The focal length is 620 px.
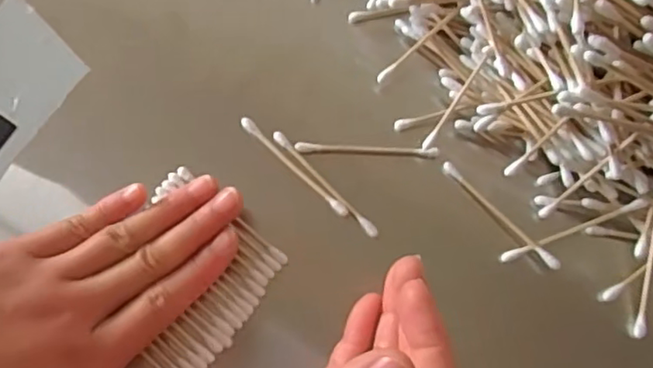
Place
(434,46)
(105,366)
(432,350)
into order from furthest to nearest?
(434,46) → (105,366) → (432,350)

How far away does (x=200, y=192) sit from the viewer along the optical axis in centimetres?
29.2

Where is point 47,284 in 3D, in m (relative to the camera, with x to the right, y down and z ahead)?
(-0.121, 0.044, 0.269)

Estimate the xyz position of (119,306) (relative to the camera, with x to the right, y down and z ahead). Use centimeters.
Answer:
(-9.1, 5.4, 27.3)

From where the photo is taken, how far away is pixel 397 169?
32.0 centimetres

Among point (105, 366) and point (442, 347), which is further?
point (105, 366)

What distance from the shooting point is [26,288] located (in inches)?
10.45

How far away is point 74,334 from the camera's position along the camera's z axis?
261 millimetres

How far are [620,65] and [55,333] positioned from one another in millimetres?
261

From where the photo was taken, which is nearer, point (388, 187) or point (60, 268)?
point (60, 268)

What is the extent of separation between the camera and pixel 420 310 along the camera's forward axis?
22.4 centimetres

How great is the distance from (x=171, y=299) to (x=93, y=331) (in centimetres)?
3.5

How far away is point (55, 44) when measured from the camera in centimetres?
33.1

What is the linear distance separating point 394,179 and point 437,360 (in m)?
0.126

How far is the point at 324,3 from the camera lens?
1.117ft

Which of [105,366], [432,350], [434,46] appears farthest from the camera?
[434,46]

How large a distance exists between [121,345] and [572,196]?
8.51 inches

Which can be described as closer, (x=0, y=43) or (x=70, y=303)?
(x=70, y=303)

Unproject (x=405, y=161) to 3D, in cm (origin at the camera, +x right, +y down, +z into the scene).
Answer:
(4.0, -1.1, 31.6)

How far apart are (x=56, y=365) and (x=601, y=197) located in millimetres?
251

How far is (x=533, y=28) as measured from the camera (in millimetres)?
276

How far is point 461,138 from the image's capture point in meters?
0.322

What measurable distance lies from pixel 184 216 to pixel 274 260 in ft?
0.153
